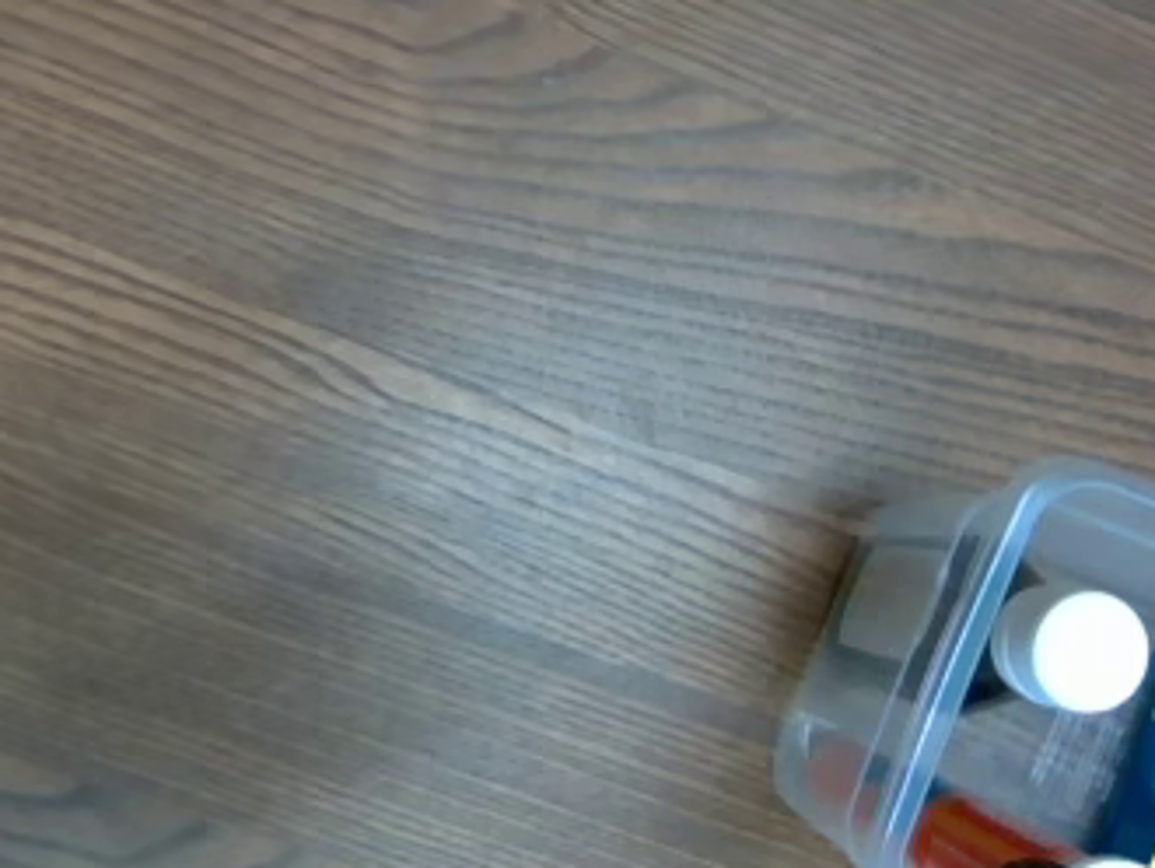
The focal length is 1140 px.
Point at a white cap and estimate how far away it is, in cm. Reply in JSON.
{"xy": [1072, 649], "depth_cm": 27.1}
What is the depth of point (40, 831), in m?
0.358
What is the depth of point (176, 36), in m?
0.360
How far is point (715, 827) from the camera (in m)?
0.381
